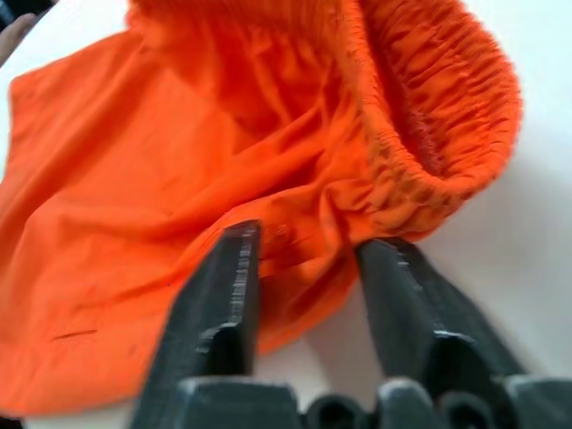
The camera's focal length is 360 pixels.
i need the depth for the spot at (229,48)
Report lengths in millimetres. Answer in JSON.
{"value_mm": 142}
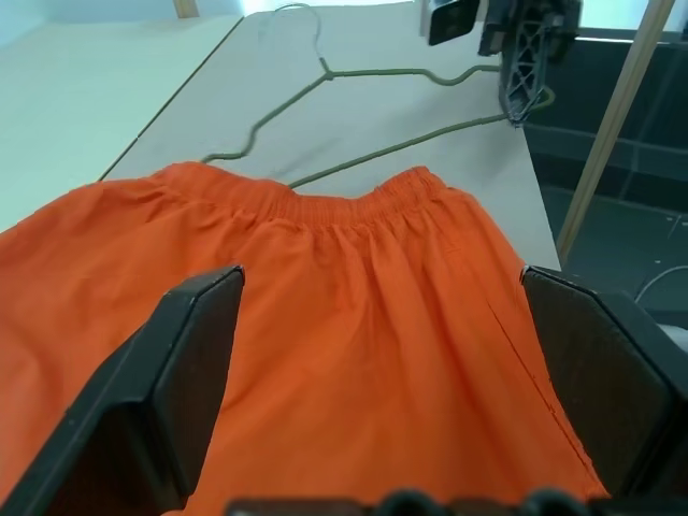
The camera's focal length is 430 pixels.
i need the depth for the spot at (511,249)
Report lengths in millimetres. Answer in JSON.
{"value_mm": 242}
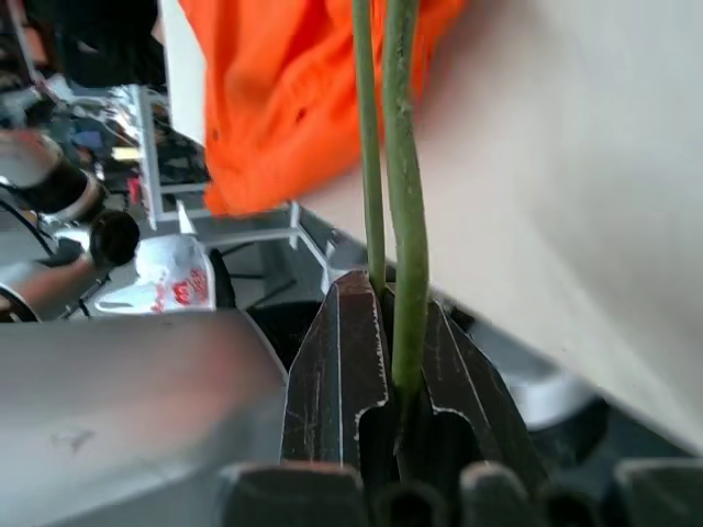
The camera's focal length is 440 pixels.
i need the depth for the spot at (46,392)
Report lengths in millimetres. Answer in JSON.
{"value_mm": 238}
